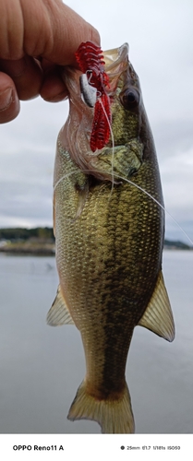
the fish at (x=108, y=240) width across (centimetres) = 7.6
length estimate for the fish at (x=108, y=240) (centimetres) = 26.6
the red soft plastic lure at (x=100, y=82) length (centimetres) = 6.8
